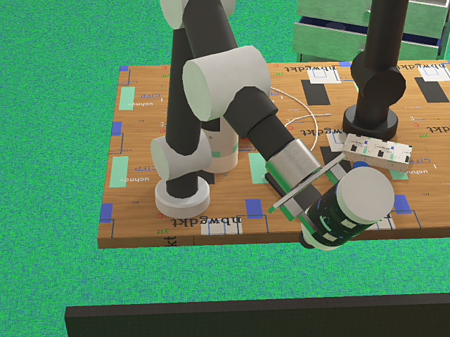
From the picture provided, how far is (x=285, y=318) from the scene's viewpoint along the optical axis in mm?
1006

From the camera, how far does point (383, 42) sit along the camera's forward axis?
138.6cm

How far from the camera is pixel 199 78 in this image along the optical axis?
857mm

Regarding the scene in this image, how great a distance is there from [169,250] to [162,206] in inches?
46.48

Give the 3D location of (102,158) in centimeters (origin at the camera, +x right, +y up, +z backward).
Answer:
(-51.5, 4.3, -288.9)

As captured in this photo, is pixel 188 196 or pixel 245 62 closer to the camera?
pixel 245 62

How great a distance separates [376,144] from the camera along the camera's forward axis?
4.800 ft

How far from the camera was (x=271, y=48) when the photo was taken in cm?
368.9

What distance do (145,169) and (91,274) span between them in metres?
1.04

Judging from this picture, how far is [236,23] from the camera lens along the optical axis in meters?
3.92

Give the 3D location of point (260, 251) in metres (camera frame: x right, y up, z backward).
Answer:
(0.127, -0.297, -2.455)

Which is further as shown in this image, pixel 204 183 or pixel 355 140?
pixel 355 140

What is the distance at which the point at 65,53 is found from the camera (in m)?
3.62

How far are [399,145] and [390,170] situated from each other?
65mm

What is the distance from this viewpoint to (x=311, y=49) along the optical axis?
2.68 m

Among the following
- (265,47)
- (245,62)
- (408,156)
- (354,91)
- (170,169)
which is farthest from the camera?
(265,47)

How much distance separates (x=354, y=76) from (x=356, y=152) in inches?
6.63
